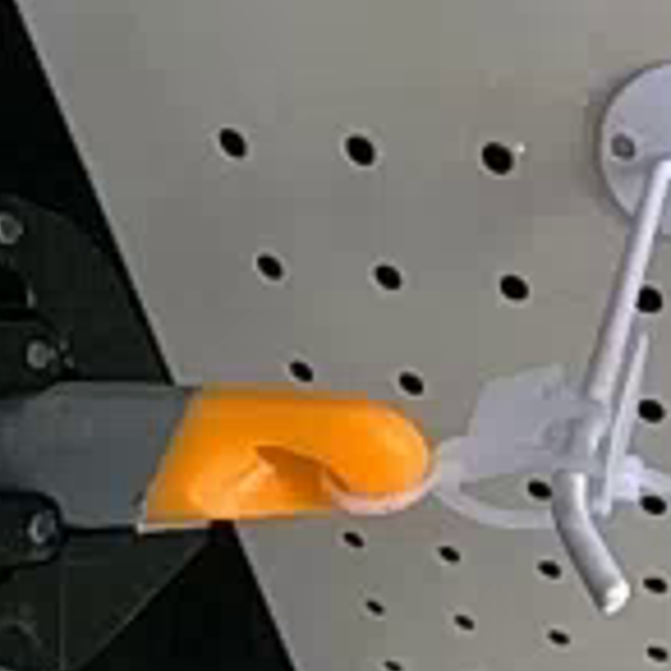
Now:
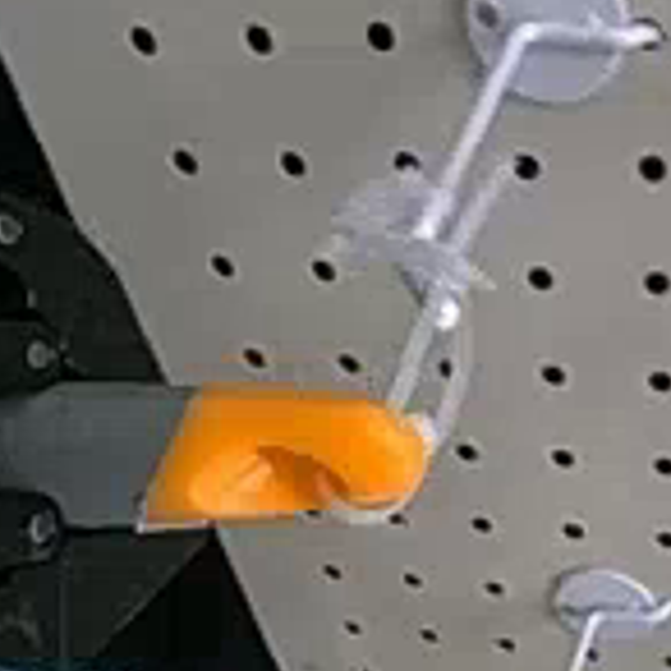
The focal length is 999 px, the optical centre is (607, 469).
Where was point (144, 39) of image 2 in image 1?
[234, 141]
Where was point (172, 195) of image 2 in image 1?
[249, 293]
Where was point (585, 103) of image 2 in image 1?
out of view
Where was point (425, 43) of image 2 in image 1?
[548, 169]
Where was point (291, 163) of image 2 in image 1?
[386, 276]
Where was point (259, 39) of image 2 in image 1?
[361, 150]
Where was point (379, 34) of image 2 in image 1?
[495, 155]
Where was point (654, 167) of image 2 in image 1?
out of view
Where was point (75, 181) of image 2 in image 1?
[148, 277]
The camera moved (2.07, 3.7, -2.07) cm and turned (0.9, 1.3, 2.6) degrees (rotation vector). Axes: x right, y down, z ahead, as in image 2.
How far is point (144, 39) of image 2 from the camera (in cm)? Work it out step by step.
Same point in image 1: (234, 141)
Lens distortion: small
Corrected for the turn = (234, 141) rotated by (-0.9, -1.3, -2.6) degrees = (196, 173)
Disparity in y = 173 - 39 = 134 px
Pixels from centre = 173 - 469 = -296 px
Depth = (focal length * move down - pixels from centre * move ahead) / disparity = (999 * 3.7 - (-296) * (-2.07)) / 134 = (3696.3 - 612.72) / 134 = 3083.58 / 134 = 23.0 cm
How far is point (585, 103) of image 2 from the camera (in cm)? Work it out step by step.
Same point in image 1: out of view, so can't triangulate
Estimated depth ≈ 21.4 cm
